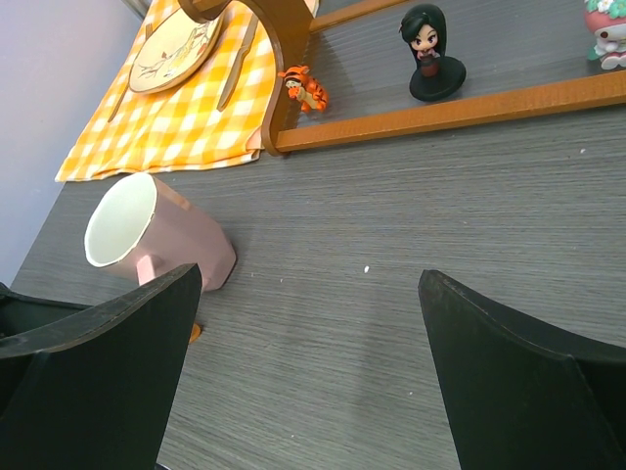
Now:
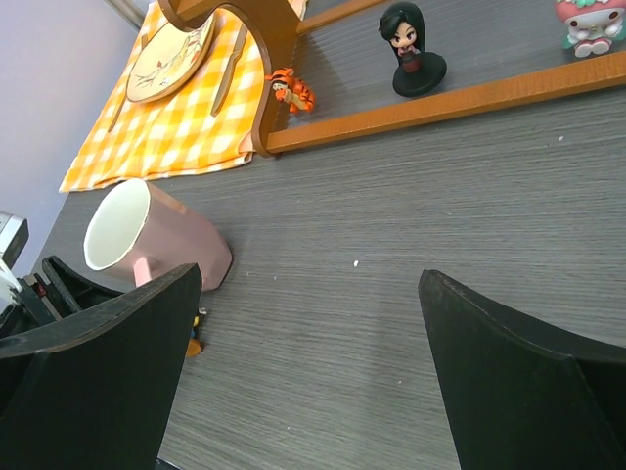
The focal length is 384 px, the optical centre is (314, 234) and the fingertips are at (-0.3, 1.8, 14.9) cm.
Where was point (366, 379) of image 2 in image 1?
[375, 389]
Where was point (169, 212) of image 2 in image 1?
[174, 208]
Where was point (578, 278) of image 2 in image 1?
[599, 295]
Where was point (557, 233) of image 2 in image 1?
[576, 248]
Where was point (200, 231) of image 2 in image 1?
[204, 229]
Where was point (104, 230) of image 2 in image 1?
[107, 225]
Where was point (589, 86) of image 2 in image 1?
[614, 99]
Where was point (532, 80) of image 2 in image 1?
[556, 91]
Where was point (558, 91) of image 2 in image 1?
[582, 103]
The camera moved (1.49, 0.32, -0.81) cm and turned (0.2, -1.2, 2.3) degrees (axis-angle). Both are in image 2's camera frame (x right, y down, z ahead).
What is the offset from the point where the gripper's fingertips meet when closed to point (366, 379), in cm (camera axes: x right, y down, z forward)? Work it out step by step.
In image 1: (375, 389)
Lens distortion: small
Without the rotation = (375, 389) rotated by (-0.2, 1.2, -2.3) degrees = (390, 388)
Disparity in x = 390 - 366 = 24 px
Pixels from centre = 390 - 314 = 76 px
Depth = (focal length * move right - pixels from centre * move ahead) / disparity = (384 * 1.49 - 76 * (-0.81)) / 24 = (572.16 - (-61.56)) / 24 = 633.72 / 24 = 26.4 cm
Right of the camera = (x - centre x) * depth / focal length = (366 - 314) * 26.4 / 384 = 3.6 cm
Down from the camera = (y - centre y) * depth / focal length = (379 - 234) * 26.4 / 384 = 10.0 cm
Offset = (right, down, depth) - fingertips = (3.6, 10.0, 26.4) - (-0.3, 1.8, 14.9) = (3.9, 8.2, 11.5) cm
Would closing now pinch that exact spot? no
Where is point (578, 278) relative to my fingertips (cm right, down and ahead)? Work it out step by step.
In image 1: (599, 295)
Lens distortion: small
Without the rotation = (599, 295) rotated by (-0.2, 1.2, -2.3) degrees = (614, 286)
Disparity in x = 614 - 578 = 36 px
Pixels from centre = 614 - 314 = 300 px
Depth = (focal length * move right - pixels from centre * move ahead) / disparity = (384 * 1.49 - 300 * (-0.81)) / 36 = (572.16 - (-243)) / 36 = 815.16 / 36 = 22.6 cm
Right of the camera ~ 15.7 cm
Down from the camera ~ 2.6 cm
Offset = (right, down, depth) - fingertips = (15.7, 2.6, 22.6) - (-0.3, 1.8, 14.9) = (16.0, 0.8, 7.7) cm
Would closing now pinch that exact spot? no
